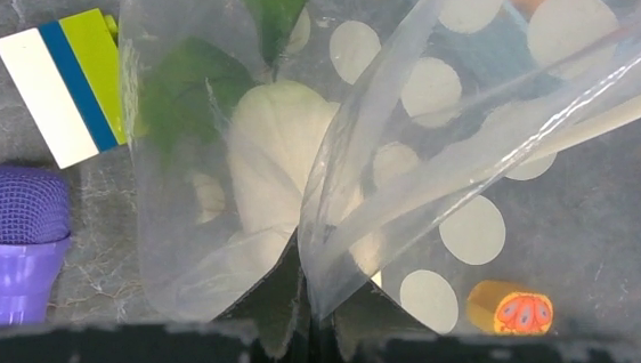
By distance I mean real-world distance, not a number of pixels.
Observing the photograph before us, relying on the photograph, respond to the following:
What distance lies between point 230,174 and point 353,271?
204 mm

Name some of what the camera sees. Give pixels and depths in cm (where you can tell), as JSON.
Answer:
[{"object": "striped block", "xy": [61, 87], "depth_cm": 23.4}, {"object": "white egg", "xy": [272, 155]}]

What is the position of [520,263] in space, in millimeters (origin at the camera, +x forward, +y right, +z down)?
(417, 169, 69)

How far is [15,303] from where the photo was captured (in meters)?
0.226

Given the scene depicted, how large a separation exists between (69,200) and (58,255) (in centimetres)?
4.2

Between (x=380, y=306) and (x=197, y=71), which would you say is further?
(x=197, y=71)

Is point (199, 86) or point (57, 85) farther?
point (199, 86)

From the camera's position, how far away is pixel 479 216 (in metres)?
0.388

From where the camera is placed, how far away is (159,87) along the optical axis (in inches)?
11.08

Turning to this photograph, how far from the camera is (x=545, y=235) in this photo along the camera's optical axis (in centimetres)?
42.6

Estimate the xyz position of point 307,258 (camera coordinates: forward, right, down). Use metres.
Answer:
(0.114, -0.003, 0.018)

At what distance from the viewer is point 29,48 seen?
225 millimetres

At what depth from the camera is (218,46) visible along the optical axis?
0.294 meters

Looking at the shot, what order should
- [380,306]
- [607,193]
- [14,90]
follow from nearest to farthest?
[380,306] → [14,90] → [607,193]

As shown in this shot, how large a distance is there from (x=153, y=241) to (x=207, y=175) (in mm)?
49

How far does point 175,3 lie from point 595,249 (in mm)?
417

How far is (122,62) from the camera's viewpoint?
254 mm

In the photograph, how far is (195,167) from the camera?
0.294 m
